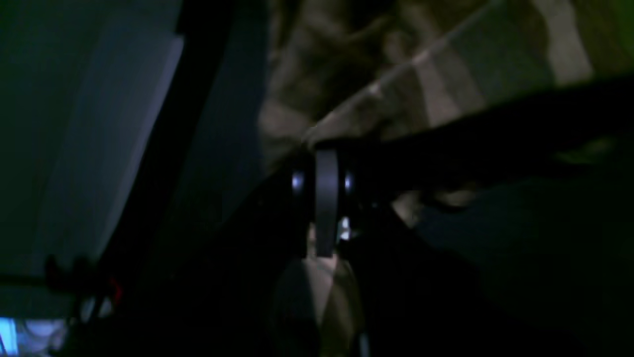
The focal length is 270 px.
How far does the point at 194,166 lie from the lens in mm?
363

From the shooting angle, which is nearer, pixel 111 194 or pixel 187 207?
pixel 187 207

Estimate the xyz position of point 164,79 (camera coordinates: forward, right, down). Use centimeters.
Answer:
(52.4, -30.9, -20.0)

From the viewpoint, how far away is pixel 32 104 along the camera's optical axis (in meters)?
0.424

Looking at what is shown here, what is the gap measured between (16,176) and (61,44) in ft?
0.756

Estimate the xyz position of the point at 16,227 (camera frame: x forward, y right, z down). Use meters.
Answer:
(0.455, -0.532, 0.080)

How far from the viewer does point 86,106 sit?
1.555 feet

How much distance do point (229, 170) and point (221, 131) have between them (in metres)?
0.063

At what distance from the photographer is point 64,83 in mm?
445

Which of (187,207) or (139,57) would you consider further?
(139,57)

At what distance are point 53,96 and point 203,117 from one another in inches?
11.58

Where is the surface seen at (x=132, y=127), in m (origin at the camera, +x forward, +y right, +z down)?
(0.533, -0.378, -0.108)

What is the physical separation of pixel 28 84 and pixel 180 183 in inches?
12.05

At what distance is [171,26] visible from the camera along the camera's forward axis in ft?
1.720

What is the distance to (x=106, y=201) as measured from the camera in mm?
537

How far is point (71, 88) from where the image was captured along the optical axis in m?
0.453

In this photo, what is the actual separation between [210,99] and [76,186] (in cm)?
35.3

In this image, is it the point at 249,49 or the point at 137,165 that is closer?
the point at 249,49

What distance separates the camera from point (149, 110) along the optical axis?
542mm

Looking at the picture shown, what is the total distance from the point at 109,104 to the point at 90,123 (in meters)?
0.048

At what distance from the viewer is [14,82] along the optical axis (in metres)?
0.403
